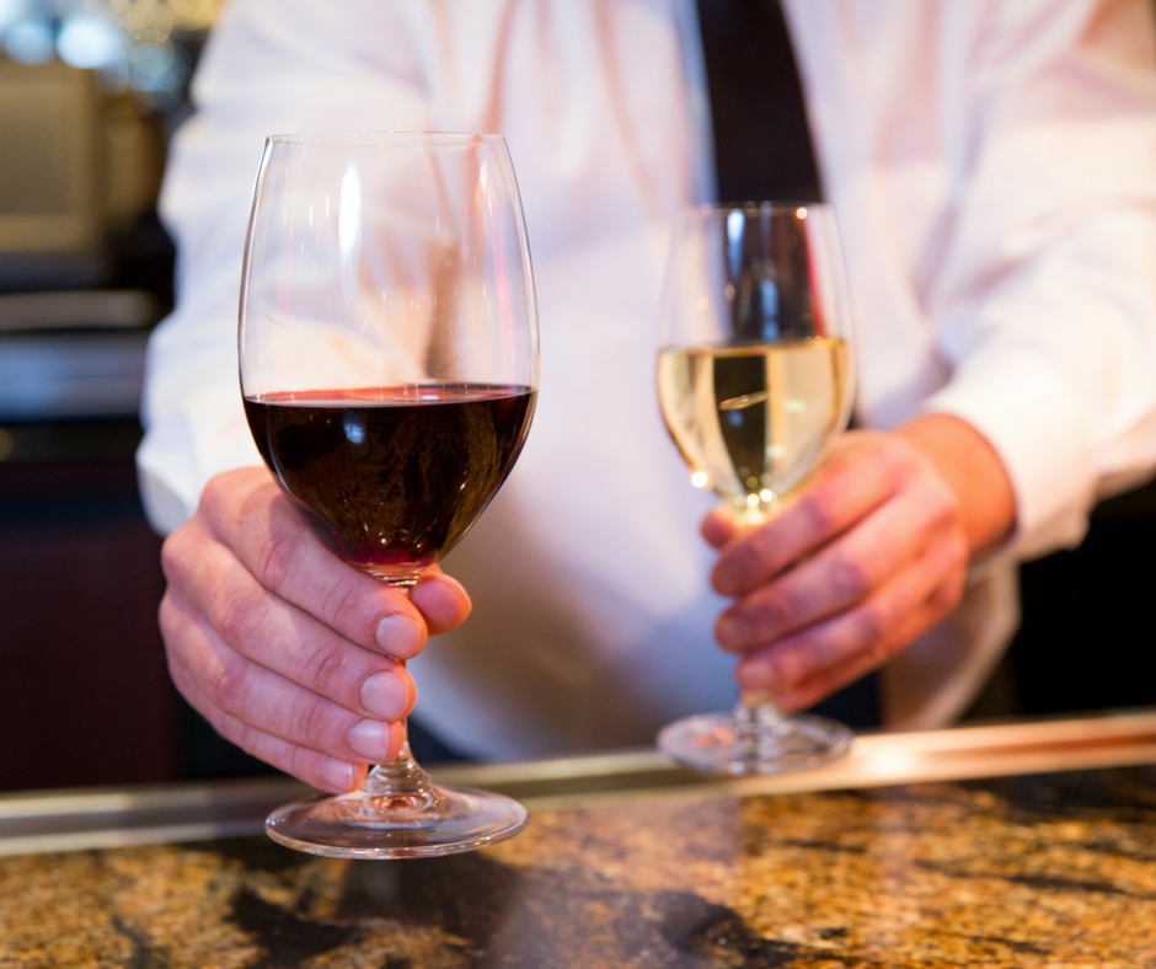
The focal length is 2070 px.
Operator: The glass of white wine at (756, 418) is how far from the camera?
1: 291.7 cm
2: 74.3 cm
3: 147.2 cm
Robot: 2
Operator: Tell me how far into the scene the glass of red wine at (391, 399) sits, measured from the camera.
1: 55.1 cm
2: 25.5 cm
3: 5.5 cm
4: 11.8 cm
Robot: 1
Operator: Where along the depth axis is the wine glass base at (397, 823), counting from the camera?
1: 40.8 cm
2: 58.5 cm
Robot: 2
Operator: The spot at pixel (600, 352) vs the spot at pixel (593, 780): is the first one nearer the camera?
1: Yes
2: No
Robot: 2
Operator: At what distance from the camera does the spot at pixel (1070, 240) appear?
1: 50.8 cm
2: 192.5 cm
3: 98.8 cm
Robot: 3
